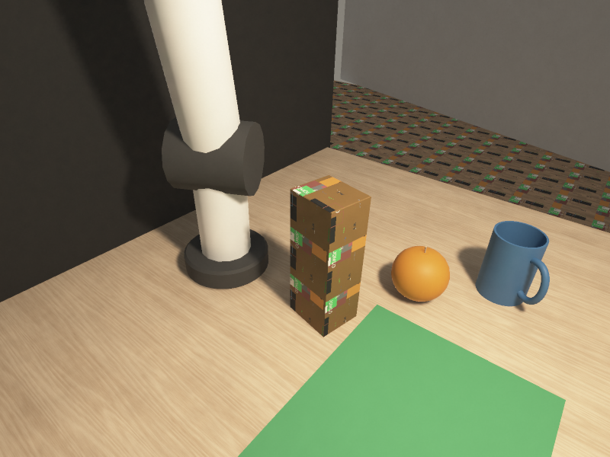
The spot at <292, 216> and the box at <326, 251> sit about 0.067 m from each other.
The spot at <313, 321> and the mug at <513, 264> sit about 0.290 m from each other.
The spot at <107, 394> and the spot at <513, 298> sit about 0.557 m from each other.
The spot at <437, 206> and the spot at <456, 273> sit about 0.228 m from each other.
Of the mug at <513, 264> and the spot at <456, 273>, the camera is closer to the mug at <513, 264>.
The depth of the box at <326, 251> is 0.463 m.
